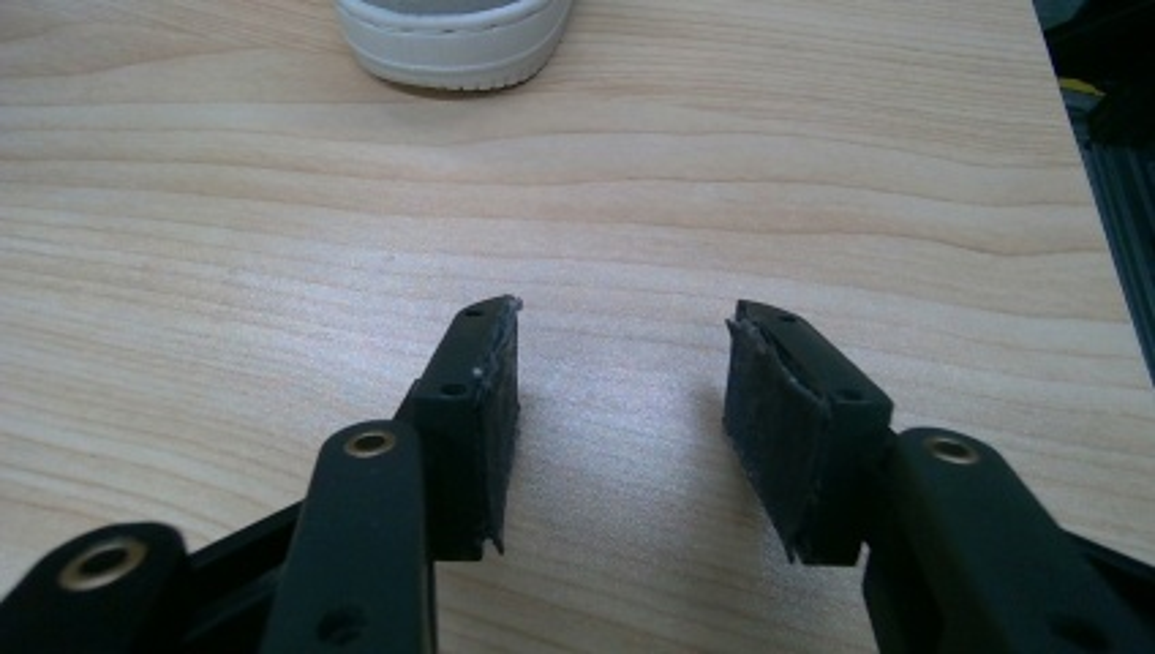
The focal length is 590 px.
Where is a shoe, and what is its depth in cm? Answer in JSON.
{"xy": [453, 42], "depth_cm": 13.8}
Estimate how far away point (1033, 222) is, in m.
0.134
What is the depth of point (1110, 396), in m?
0.113
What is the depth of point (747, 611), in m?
0.094
